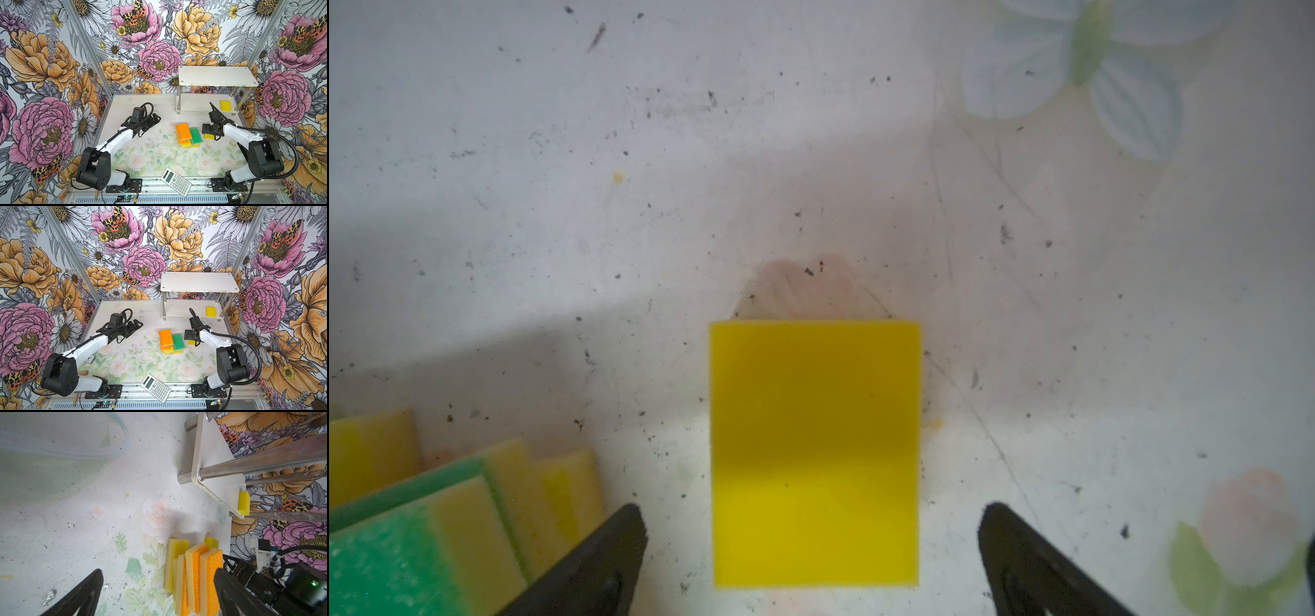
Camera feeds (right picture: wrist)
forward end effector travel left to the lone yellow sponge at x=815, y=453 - 2 cm.
